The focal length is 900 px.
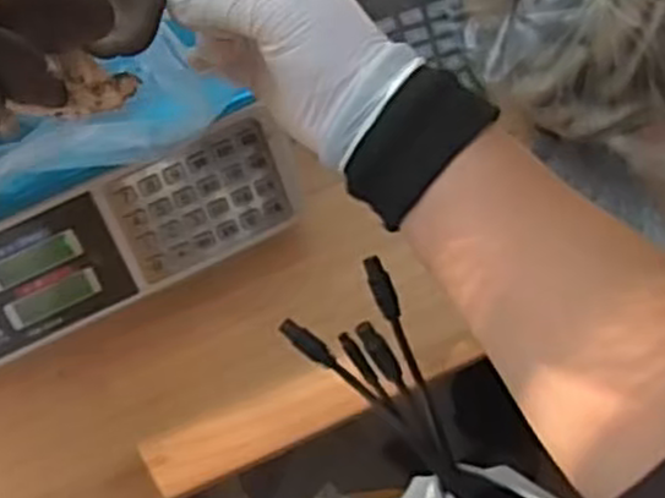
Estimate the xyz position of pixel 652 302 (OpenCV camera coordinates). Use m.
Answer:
(0.123, 0.021, 0.368)

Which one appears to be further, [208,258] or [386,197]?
[208,258]

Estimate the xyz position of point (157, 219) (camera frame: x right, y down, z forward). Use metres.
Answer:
(-0.121, -0.020, 0.609)

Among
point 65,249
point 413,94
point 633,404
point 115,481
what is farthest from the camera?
point 115,481

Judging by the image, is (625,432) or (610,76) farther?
(610,76)

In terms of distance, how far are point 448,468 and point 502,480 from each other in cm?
3.1

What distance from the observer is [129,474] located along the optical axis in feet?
2.179

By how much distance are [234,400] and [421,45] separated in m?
0.303

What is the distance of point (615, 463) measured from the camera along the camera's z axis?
1.215 ft

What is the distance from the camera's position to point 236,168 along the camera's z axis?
2.025 ft

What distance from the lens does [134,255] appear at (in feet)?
2.012

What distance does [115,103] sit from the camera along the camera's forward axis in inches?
17.36

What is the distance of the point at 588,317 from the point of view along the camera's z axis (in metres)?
0.373

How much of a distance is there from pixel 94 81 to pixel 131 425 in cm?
31.9

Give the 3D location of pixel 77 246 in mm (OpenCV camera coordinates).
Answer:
(-173, -2, 595)

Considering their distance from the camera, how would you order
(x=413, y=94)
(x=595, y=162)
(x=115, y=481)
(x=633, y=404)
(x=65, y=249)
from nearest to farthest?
(x=633, y=404), (x=413, y=94), (x=65, y=249), (x=115, y=481), (x=595, y=162)

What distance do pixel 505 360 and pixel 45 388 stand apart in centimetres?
38.7

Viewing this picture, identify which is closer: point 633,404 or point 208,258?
point 633,404

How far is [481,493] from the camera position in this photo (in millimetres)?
484

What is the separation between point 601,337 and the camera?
1.212 ft

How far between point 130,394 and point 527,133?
0.360 meters

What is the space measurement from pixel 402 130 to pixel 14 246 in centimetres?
30.3

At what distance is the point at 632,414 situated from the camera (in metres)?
0.361
